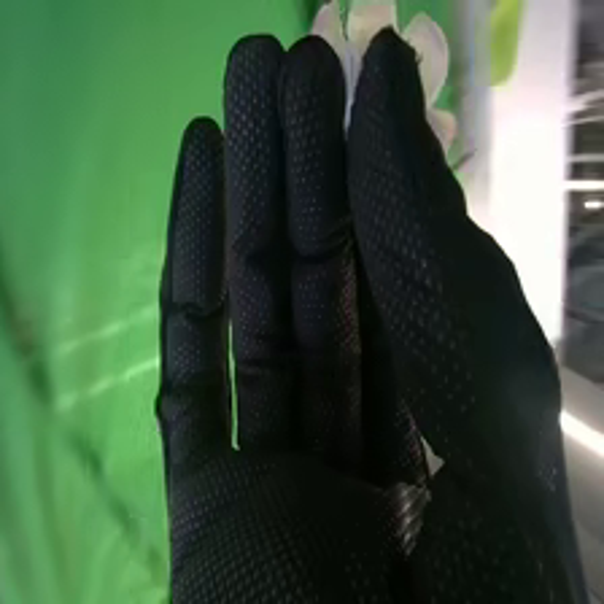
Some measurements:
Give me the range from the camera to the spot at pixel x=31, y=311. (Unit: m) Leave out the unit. 0.976
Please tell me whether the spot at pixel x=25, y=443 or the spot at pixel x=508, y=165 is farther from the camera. spot at pixel x=508, y=165
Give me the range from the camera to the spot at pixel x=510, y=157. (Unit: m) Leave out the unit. 2.870
